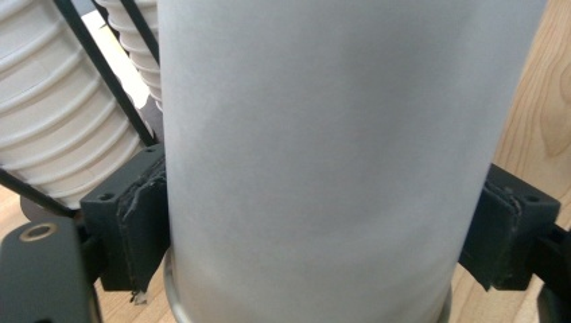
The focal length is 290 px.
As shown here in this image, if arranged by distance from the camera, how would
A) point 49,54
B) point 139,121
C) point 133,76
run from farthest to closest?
point 133,76, point 139,121, point 49,54

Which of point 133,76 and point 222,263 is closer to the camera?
point 222,263

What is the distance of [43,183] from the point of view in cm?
16.2

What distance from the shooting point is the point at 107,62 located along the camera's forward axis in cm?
15.6

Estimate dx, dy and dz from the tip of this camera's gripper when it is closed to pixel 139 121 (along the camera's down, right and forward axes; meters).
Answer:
(-0.021, -0.097, 0.077)

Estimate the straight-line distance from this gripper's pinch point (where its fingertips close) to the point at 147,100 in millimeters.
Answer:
200

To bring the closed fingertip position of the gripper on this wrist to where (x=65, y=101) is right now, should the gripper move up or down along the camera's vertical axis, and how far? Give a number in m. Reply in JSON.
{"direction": "up", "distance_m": 0.026}

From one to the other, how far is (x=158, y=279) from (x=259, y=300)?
5.03 inches

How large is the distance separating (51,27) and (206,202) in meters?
0.142

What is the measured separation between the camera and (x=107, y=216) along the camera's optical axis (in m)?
0.062

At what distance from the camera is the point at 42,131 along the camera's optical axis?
0.470 ft

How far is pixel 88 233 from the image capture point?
0.213 ft

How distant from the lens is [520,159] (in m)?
0.181

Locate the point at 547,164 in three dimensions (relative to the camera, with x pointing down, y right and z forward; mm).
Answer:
(2, 159, 176)

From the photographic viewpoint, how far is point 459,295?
13.9 centimetres

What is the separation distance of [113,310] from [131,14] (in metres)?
0.158

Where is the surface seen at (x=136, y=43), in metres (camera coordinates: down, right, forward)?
(-0.072, -0.091, 0.178)

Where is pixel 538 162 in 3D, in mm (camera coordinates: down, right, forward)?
(0, 155, 178)

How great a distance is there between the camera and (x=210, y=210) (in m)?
0.056

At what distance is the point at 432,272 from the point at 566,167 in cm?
17.5

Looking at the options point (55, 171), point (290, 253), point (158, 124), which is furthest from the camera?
point (158, 124)

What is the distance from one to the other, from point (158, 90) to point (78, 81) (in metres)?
0.064

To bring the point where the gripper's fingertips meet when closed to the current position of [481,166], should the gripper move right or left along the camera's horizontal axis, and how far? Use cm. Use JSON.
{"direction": "right", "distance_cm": 3.4}

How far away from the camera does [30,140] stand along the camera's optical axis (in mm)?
143

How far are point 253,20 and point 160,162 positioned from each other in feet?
0.178

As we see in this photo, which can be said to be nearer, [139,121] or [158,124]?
[139,121]

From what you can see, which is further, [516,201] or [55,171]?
[55,171]
